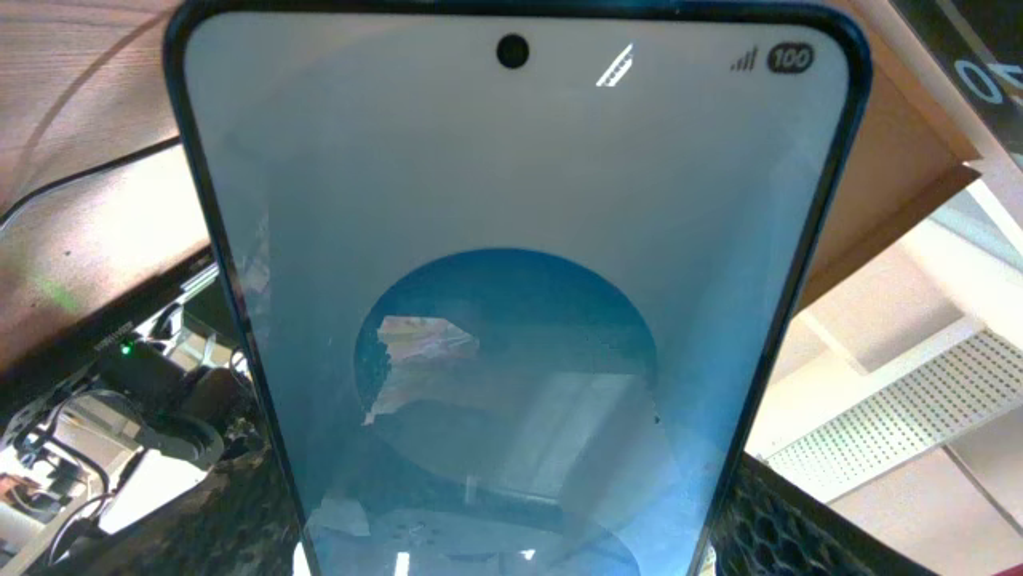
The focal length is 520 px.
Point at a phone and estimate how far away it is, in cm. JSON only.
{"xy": [517, 183], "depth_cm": 6.2}
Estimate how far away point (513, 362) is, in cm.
7.5
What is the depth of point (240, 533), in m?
0.08
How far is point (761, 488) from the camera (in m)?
0.08
